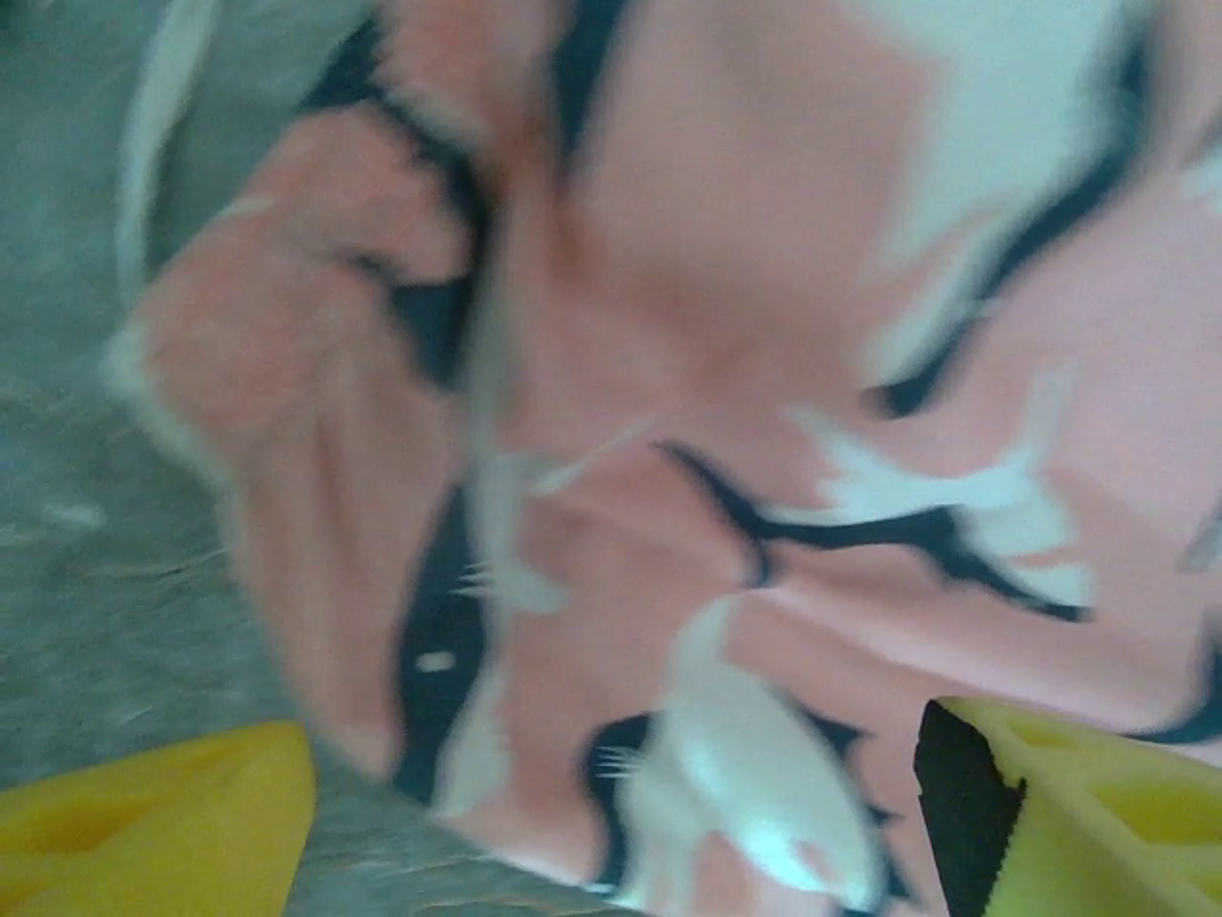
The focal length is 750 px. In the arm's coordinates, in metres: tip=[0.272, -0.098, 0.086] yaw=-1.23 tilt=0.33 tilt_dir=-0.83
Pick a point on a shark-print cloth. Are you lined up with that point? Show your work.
Shark-print cloth: pixel (680, 390)
Where the gripper would land: (509, 521)
Gap right in the picture ≈ 0.038 m
Gap up in the picture ≈ 0.026 m
Picture right, in the arm's axes = (cos(yaw), sin(yaw)) = (cos(-1.23), sin(-1.23)) = (0.334, -0.942)
Picture up, in the arm's axes = (-sin(yaw), cos(yaw)) = (0.942, 0.334)
Move = gap right × picture right + gap up × picture up = 0.038 × (0.334, -0.942) + 0.026 × (0.942, 0.334) = (0.037, -0.027) m
Goal = tip + move = (0.272, -0.098) + (0.037, -0.027) = (0.309, -0.125) m
Distance to move = √(0.037² + (-0.027)²) = 0.046 m
Lined up (within 0.02 m)? 0.046 ≥ 0.02, so no
